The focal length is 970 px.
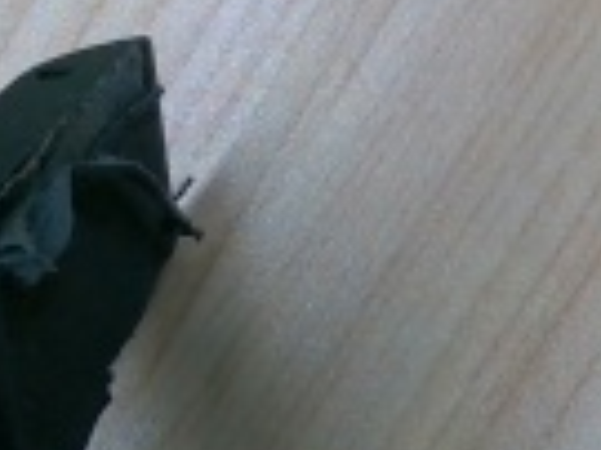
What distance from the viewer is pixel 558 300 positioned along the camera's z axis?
9.6 centimetres

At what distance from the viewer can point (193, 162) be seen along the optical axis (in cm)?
10.8

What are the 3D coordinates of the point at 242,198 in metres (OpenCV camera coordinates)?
(-0.006, -0.003, 0.105)

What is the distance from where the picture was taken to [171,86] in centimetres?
11.1

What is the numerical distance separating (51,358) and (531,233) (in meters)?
0.049

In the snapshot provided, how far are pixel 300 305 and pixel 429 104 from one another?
1.02 inches

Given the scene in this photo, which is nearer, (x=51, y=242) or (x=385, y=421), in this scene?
(x=51, y=242)

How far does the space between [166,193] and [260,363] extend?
0.062ft

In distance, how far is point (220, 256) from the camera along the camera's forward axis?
10.3cm

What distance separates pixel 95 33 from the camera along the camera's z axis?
115mm

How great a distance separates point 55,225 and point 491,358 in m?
0.044

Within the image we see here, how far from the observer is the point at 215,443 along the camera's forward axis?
0.097 m

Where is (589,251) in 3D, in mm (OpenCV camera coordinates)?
(30, 3, 97)

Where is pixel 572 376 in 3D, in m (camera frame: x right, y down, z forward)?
(0.027, 0.015, 0.094)

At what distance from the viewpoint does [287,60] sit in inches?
4.34

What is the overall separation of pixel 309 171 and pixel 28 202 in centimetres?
3.8

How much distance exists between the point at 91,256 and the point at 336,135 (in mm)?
35

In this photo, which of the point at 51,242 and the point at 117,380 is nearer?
the point at 51,242

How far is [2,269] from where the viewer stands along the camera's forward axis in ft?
0.225

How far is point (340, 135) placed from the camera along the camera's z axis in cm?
10.6
